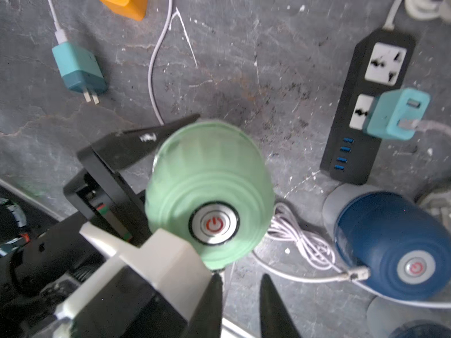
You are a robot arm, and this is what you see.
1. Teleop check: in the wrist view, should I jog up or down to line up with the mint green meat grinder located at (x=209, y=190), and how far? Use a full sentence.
In the tool frame, the up-or-down offset from the tool line to the mint green meat grinder located at (x=209, y=190) is 35 mm up.
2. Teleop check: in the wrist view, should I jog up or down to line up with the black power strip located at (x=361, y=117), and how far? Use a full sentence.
In the tool frame, the up-or-down offset from the tool line to the black power strip located at (x=361, y=117) is 42 mm up.
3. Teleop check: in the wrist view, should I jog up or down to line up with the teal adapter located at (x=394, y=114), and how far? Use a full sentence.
In the tool frame, the up-or-down offset from the tool line to the teal adapter located at (x=394, y=114) is 53 mm up.
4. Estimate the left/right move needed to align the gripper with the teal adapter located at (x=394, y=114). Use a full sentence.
For the fingers to line up with the teal adapter located at (x=394, y=114), the hand should shift 138 mm right.
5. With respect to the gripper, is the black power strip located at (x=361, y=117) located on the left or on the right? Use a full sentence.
The black power strip located at (x=361, y=117) is positioned to the gripper's right.
